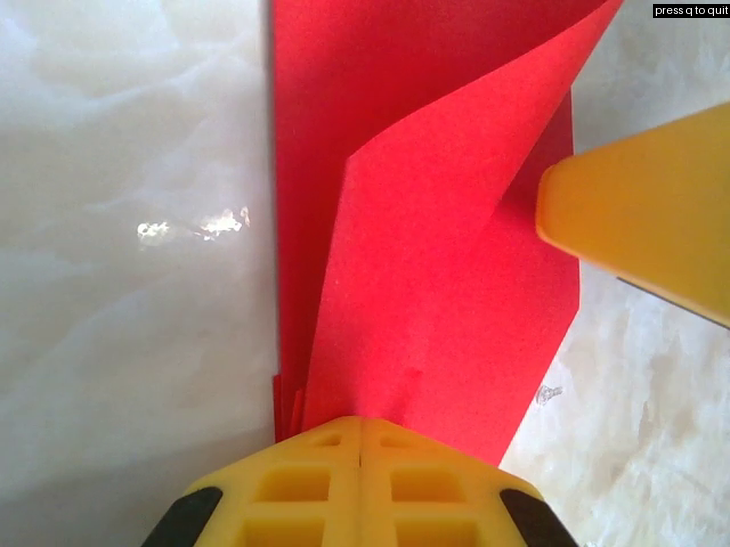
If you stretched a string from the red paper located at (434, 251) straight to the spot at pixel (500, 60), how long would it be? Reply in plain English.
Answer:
roughly 55 millimetres
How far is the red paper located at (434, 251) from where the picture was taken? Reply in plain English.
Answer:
Estimated at 106 millimetres.
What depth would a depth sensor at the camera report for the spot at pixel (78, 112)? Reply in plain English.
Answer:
About 63 millimetres from the camera.
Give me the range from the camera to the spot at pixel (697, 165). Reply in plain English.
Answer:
About 61 millimetres.
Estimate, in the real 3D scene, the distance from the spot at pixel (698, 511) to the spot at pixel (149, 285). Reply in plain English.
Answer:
It's about 284 millimetres.
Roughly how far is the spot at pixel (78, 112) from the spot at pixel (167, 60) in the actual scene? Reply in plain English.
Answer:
Just about 16 millimetres.
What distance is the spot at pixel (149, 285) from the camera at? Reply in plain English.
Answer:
I'd estimate 71 millimetres.
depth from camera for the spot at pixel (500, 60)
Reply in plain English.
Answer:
116 millimetres, roughly.
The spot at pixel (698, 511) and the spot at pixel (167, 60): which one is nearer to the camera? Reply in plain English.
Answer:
The spot at pixel (167, 60).
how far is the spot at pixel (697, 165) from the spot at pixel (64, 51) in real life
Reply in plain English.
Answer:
Around 89 millimetres.
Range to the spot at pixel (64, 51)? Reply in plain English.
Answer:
Approximately 62 millimetres.
